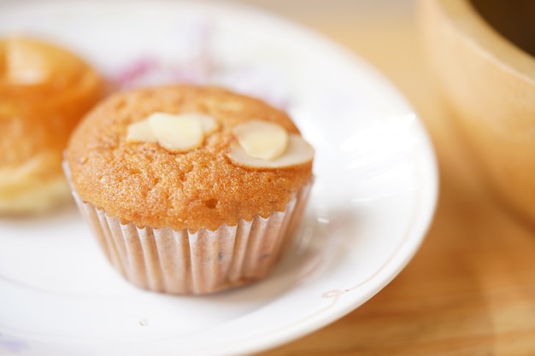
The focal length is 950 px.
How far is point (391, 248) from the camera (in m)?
0.235
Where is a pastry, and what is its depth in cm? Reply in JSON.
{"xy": [190, 184], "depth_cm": 22.9}
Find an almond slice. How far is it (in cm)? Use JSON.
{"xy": [282, 161], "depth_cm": 23.6}
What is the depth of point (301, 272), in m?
0.245
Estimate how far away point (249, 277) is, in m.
0.246
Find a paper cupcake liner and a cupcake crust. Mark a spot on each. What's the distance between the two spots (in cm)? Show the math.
Paper cupcake liner: pixel (195, 250), depth ≈ 23.2 cm
Cupcake crust: pixel (177, 174), depth ≈ 23.1 cm
Gap across the image ≈ 1.9 cm
Depth gap = 23.2 − 23.1 = 0.1 cm
Distance = √(gap across the image² + depth gap²) = √(1.9² + 0.1²) = 1.9 cm
